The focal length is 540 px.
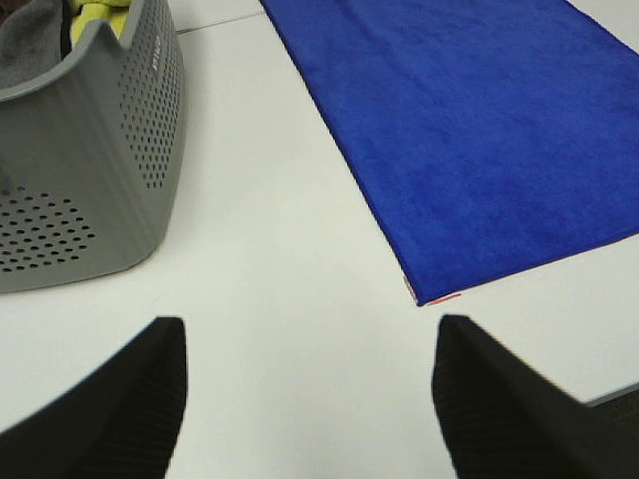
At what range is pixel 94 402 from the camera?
0.270ft

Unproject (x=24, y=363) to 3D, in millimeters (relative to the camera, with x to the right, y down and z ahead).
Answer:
(-218, 92, 406)

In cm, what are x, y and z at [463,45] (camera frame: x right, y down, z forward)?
(15.9, -21.5, 59.8)

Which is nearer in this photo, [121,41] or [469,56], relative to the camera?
[121,41]

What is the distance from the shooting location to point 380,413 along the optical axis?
0.36m

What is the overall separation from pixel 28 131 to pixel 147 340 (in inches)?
10.10

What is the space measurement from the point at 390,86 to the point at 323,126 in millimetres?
88

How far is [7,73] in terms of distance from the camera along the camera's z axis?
0.43 m

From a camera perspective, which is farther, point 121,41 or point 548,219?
point 548,219

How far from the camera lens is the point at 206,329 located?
0.41 m

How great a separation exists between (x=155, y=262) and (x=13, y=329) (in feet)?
0.38

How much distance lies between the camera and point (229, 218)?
477mm

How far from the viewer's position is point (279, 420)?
1.202 feet

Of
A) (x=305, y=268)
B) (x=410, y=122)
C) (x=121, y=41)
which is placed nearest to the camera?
(x=121, y=41)

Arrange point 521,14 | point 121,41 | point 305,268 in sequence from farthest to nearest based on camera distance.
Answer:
1. point 521,14
2. point 305,268
3. point 121,41

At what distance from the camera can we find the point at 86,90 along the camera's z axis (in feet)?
1.03

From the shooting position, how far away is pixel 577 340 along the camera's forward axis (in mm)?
384

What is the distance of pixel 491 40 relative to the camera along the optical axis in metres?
0.60

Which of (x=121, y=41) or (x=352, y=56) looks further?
(x=352, y=56)

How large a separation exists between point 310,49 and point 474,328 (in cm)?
56.2

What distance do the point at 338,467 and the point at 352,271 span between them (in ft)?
0.48

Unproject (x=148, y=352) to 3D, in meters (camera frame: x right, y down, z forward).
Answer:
(-0.030, 0.020, 0.097)

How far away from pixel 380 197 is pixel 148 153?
0.648ft
